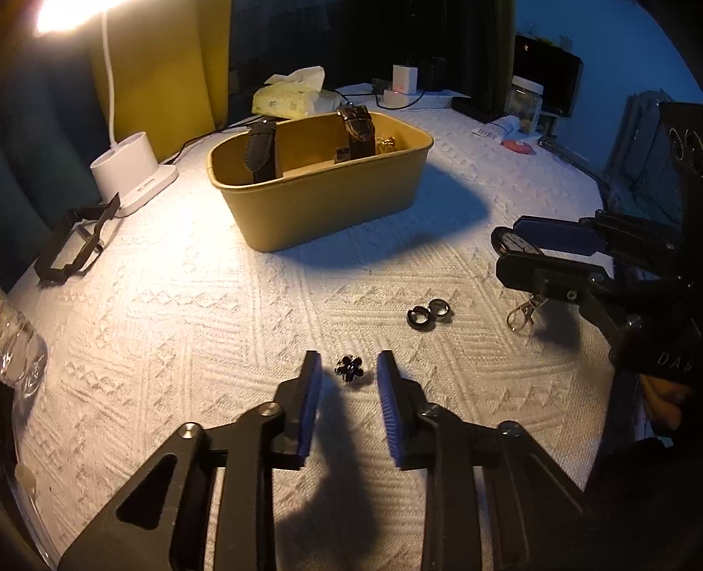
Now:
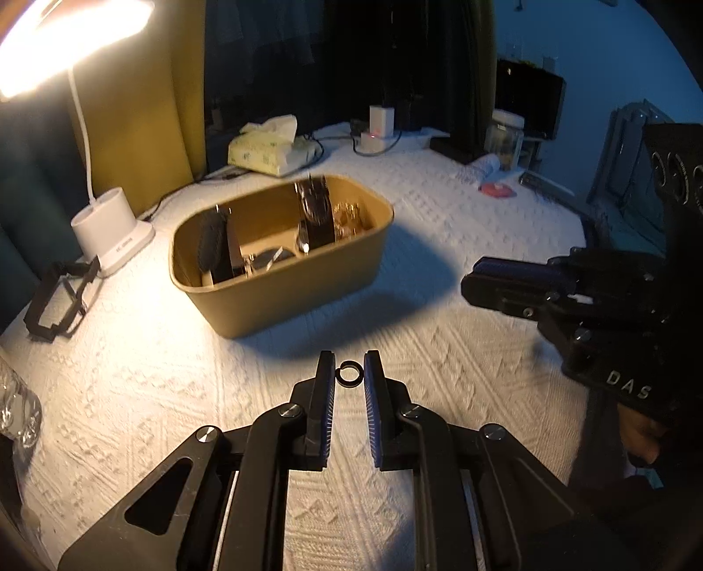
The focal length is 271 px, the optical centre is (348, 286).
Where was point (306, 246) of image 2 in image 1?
hidden
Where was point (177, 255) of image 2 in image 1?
[215, 171]
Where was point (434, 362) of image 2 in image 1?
[477, 276]
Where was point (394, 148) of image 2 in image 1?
[417, 104]
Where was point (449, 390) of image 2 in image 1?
[493, 302]
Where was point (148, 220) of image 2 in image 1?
[171, 163]
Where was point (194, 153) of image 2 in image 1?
[217, 105]
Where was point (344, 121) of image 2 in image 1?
[365, 81]
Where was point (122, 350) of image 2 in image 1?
[144, 275]
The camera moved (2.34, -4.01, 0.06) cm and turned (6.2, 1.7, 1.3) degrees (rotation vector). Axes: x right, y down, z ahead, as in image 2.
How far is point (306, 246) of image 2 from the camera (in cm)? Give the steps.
Match in image 1: hidden, so can't triangulate
Estimated depth ~ 23.0 cm
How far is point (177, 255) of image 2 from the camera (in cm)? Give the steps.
Match in image 1: (215, 171)
Lens distortion: too large to triangulate
Estimated depth ~ 17.4 cm
